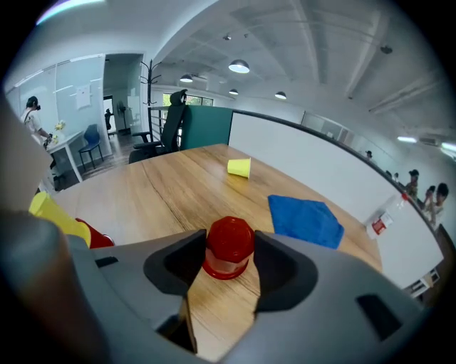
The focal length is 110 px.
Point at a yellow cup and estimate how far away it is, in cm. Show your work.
Pixel: (239, 167)
Opposite edges: (227, 168), (249, 168)
Size in the image = 249 - 227 = 22 px
Physical size: about 7.6 cm
Depth = focal length * physical size / size in the image = 110 * 7.6 / 22 = 38.0 cm
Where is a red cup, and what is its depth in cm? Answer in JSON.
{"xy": [230, 240], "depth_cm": 9.2}
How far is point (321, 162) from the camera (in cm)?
35.2
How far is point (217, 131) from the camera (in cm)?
70.8
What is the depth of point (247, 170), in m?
0.344
